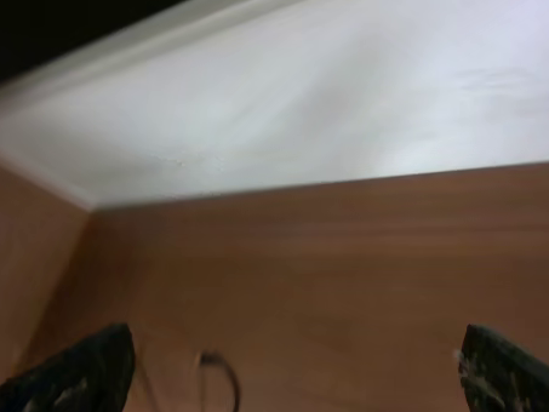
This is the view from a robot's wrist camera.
Which has the lower depth value, the surface at [410, 127] or the surface at [520, 305]? Return JSON. -> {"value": "surface at [520, 305]"}
How far off is the surface at [86, 365] from the surface at [520, 305]? Use millimetres. A rough figure will do. Return JSON. -> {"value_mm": 557}
Can you tell me whether the surface at [399, 181] or the surface at [86, 365] is closer to the camera? Return JSON. -> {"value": "surface at [86, 365]"}
What's the depth of the surface at [532, 56] in this frame? Use millimetres. A rough figure will do. Return JSON. -> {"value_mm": 420}
Looking at this photo, what's the depth of the surface at [114, 189]? Use millimetres. A rough figure will do. Return JSON. -> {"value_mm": 1073}
What's the as-the-crow-flies distance from the surface at [399, 181] to the surface at [114, 189]? Use millimetres. A rough figure will do. Return JSON. -> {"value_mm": 754}
